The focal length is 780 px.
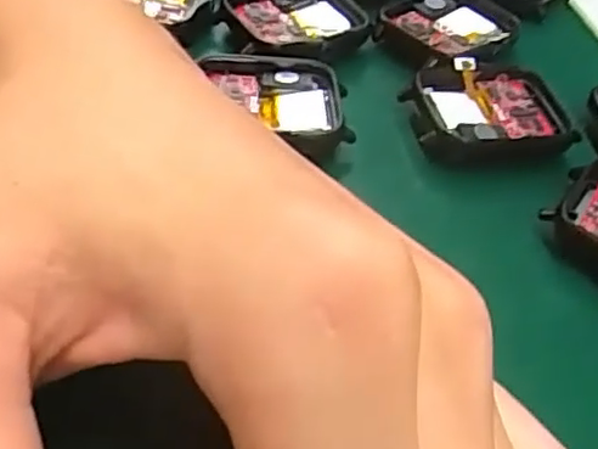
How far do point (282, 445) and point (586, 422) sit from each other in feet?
0.47

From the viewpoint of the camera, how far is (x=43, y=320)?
10.5cm

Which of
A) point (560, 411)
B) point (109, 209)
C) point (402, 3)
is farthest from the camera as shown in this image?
point (402, 3)

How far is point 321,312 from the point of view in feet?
0.29

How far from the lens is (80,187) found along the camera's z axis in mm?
109

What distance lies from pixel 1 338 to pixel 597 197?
0.16 m

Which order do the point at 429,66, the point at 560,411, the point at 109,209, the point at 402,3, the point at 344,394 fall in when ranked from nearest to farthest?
the point at 344,394 < the point at 109,209 < the point at 560,411 < the point at 429,66 < the point at 402,3

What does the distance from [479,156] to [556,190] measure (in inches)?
0.89

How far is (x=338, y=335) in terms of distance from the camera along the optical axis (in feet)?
0.29

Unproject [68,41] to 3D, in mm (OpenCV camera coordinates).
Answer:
(-43, -34, 144)

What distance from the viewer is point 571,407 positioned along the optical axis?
0.20 m

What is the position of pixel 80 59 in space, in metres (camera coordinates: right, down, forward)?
(-0.040, -0.030, 0.141)

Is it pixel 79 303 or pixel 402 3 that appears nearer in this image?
pixel 79 303

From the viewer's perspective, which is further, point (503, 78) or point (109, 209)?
point (503, 78)

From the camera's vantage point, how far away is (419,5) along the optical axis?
27.0 cm

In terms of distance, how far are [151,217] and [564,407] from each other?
0.14 metres

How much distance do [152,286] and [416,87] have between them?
154 millimetres

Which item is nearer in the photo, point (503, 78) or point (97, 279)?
point (97, 279)

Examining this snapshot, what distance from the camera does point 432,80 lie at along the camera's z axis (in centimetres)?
23.8

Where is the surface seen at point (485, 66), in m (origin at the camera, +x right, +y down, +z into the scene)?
(0.058, -0.049, 0.241)

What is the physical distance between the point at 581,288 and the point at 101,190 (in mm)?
132

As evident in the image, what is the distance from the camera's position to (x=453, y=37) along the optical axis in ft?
0.85

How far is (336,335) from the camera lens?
0.09 m
